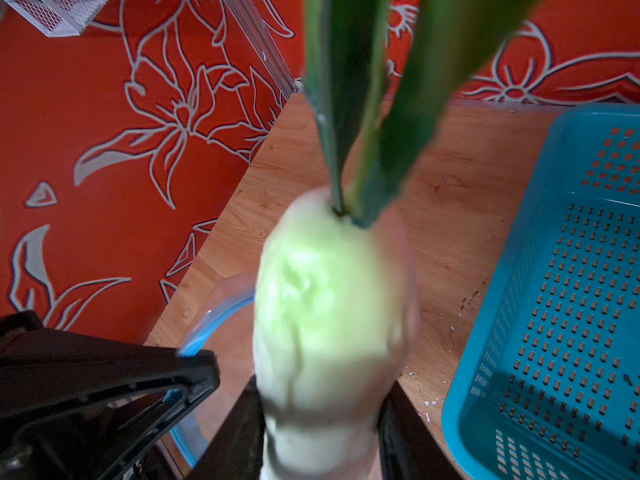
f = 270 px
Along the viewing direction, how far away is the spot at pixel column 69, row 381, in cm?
10.7 centimeters
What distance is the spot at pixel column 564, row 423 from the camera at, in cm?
27.4 centimeters
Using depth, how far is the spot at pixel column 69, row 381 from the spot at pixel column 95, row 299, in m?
0.549 meters
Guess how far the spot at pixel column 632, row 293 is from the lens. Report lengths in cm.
28.5 centimeters
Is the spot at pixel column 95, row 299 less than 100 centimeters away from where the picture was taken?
yes
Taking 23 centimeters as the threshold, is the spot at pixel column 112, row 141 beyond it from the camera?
yes
